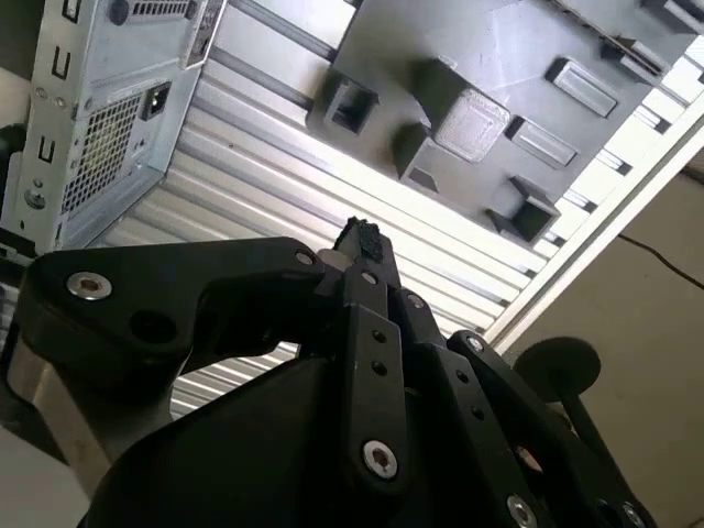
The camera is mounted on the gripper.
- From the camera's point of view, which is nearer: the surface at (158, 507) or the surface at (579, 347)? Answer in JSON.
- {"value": "surface at (158, 507)"}
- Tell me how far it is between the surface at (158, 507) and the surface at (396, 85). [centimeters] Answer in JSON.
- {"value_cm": 32.1}
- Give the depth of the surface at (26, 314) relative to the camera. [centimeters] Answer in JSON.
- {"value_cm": 6.6}
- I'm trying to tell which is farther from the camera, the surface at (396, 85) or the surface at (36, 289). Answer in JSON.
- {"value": "surface at (396, 85)"}
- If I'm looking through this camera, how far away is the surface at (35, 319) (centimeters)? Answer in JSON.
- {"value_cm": 6.5}
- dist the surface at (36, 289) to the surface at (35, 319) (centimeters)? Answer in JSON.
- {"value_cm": 0.5}
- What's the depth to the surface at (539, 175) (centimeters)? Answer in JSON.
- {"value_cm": 35.5}
